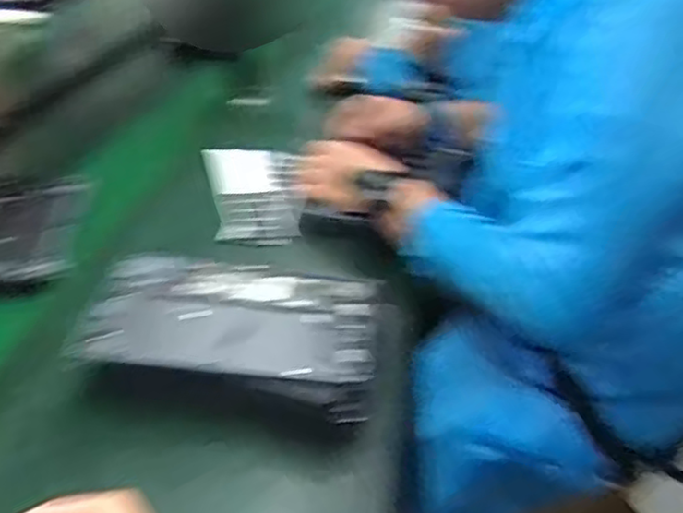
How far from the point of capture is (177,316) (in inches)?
27.77

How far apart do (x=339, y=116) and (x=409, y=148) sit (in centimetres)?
17.5

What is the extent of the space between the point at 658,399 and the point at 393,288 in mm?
365

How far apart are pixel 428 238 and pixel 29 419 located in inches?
17.50

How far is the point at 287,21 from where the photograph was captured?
61.10 inches

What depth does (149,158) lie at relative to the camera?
110.7cm

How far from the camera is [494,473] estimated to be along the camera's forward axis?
0.92m

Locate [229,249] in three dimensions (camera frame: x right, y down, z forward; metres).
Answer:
(-0.150, -0.009, 0.959)

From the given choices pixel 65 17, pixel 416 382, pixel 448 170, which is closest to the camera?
pixel 416 382

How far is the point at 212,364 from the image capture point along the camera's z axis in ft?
2.18

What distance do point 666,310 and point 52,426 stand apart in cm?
63.7

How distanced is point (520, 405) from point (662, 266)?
234mm

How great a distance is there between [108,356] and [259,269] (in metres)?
0.19

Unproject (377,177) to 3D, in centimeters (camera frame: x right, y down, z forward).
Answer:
(4.2, -9.3, 84.6)

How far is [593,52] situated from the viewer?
763mm

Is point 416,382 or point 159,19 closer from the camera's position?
point 416,382

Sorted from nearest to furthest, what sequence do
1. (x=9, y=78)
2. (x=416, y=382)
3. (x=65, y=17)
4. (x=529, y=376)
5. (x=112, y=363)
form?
1. (x=112, y=363)
2. (x=529, y=376)
3. (x=416, y=382)
4. (x=9, y=78)
5. (x=65, y=17)

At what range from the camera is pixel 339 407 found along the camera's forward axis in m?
0.64

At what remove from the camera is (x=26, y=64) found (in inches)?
65.44

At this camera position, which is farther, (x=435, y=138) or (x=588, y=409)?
(x=435, y=138)

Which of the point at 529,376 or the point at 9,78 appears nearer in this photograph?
the point at 529,376

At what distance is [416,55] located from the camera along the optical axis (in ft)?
4.12

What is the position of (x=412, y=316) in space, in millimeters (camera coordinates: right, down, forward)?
(84, 71, 856)
